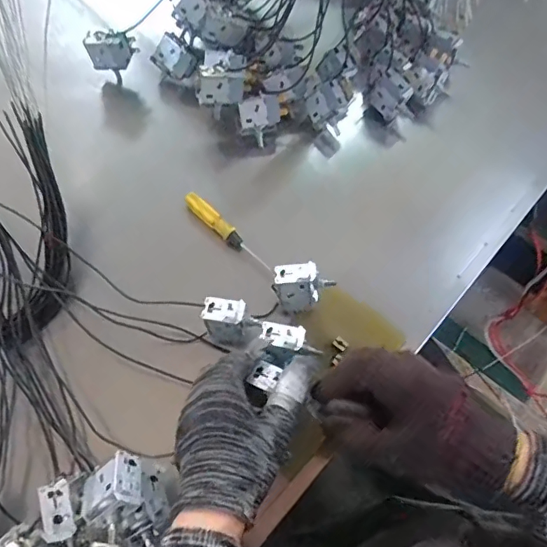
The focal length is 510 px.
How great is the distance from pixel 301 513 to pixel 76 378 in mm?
253

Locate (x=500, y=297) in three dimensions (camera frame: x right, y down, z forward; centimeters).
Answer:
(55.6, 6.0, 124.7)

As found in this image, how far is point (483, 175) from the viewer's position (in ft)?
4.131

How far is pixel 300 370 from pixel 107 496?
163 millimetres

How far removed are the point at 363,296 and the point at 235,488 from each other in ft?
1.678

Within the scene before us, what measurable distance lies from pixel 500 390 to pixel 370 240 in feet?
2.053

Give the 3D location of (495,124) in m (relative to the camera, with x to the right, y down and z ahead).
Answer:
(0.483, -0.324, 1.109)

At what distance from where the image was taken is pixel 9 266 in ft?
1.542

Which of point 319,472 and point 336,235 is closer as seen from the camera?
point 319,472

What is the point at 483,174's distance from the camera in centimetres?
125.9

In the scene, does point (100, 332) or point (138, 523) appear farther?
point (100, 332)

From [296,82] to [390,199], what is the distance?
0.218 meters

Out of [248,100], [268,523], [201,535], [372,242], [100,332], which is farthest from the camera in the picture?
[372,242]

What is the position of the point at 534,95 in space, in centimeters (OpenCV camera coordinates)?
(50.3, -34.3, 98.0)

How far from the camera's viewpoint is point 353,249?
0.766 meters

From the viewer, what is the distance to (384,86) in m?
0.579

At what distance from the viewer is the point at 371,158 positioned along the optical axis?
2.162 feet

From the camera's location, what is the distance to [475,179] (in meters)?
1.275

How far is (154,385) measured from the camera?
50.2cm

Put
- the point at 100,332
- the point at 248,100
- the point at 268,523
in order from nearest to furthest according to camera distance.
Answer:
1. the point at 268,523
2. the point at 100,332
3. the point at 248,100

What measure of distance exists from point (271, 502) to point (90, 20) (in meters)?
0.608

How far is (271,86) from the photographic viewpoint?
22.44 inches

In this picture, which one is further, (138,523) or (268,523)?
(268,523)
